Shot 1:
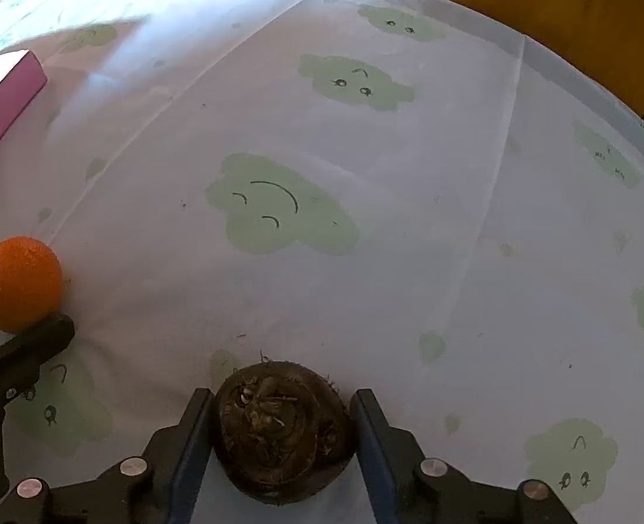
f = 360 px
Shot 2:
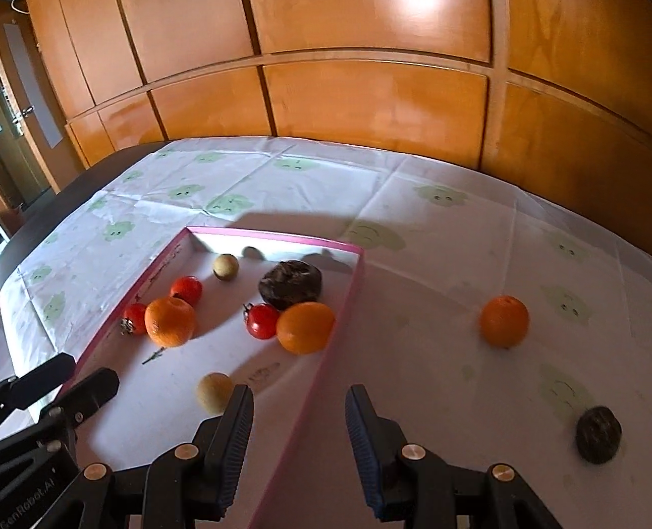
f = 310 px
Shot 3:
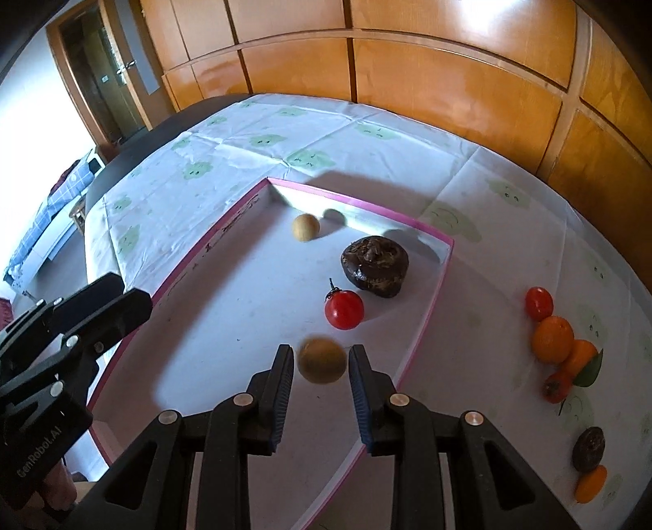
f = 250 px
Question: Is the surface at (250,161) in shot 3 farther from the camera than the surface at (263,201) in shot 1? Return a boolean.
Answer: true

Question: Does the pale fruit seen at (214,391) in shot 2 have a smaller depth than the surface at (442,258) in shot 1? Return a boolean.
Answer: false

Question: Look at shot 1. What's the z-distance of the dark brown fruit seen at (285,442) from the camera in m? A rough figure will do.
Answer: 0.09

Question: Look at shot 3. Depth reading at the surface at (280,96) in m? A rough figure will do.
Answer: 0.50

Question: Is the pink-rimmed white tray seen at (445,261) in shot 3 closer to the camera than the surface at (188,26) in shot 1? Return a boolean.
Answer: true

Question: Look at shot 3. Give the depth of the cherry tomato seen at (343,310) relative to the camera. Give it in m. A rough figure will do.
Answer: 0.16

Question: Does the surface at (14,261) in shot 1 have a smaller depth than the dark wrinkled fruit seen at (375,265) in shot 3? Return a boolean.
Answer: true

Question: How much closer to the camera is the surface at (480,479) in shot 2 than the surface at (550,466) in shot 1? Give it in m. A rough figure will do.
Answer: 0.05

